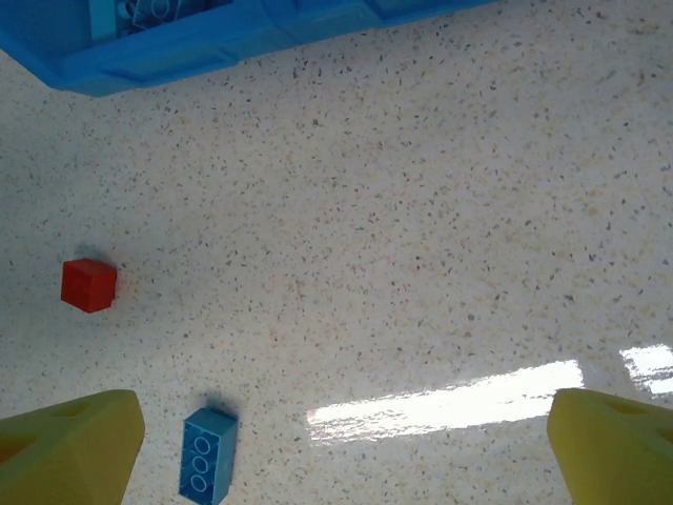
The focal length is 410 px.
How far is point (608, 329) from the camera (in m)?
0.206
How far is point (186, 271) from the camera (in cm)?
29.6
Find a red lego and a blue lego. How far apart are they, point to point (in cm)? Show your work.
Red lego: pixel (87, 284), depth ~ 29.9 cm
Blue lego: pixel (208, 469), depth ~ 29.2 cm
Offset in the image plane ~ 16.0 cm
Depth offset = 29.9 - 29.2 = 0.7 cm
Total distance = sqrt(offset in the image plane**2 + depth offset**2) = sqrt(16.0**2 + 0.7**2) = 16.0 cm
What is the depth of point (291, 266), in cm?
26.5
